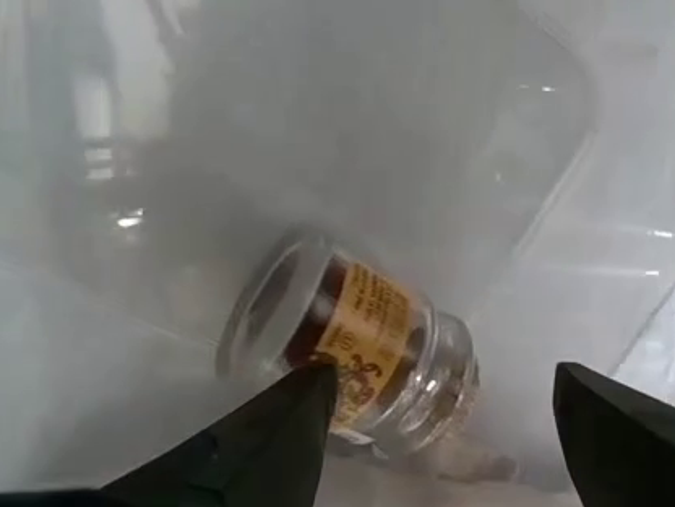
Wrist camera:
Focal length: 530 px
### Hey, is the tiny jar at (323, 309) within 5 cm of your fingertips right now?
yes

